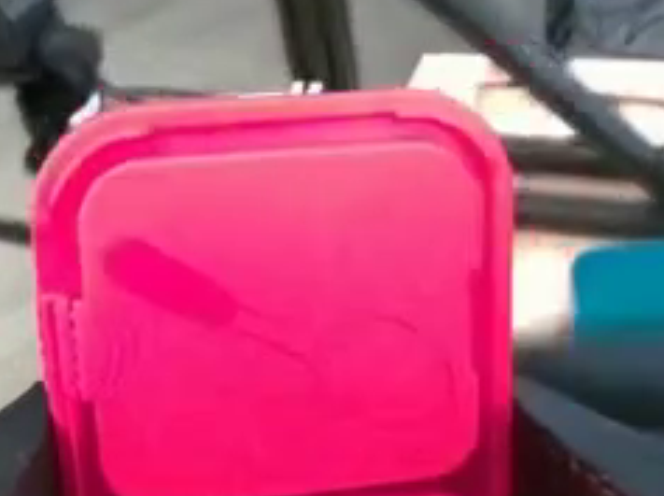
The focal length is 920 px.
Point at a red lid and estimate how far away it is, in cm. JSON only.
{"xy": [273, 407], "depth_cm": 8.9}
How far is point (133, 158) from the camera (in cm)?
8.4
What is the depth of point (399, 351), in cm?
9.0
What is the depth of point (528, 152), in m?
0.612
